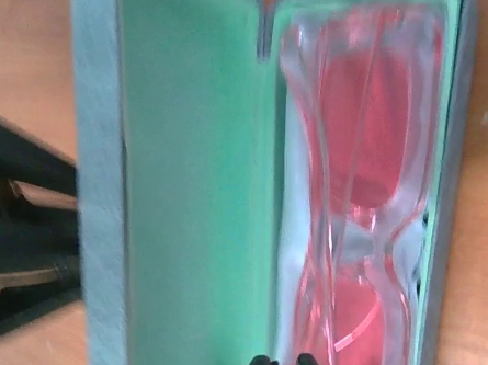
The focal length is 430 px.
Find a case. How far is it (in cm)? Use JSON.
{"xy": [201, 215], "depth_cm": 14.1}
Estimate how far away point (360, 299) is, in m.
0.153
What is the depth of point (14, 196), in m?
0.161
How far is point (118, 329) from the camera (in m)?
0.113
